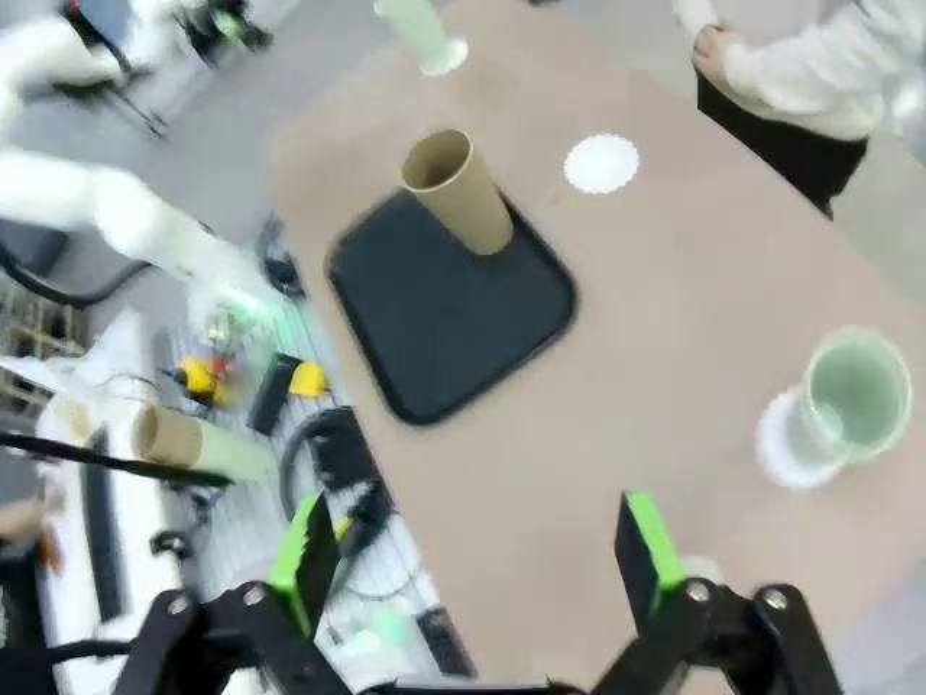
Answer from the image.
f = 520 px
[request] Verify: width of the tan cup @ (456, 187) > 10 centimeters?
Options: No | Yes
[reply] No
[request] Which of the tan cup @ (456, 187) and the bare coaster @ (601, 161) is the camera farther from?
Options: the tan cup | the bare coaster
[reply] the bare coaster
[request] What depth would a depth sensor at the camera report for the mint cup @ (857, 396)?
Options: 36.9 centimeters | 22.4 centimeters
[reply] 36.9 centimeters
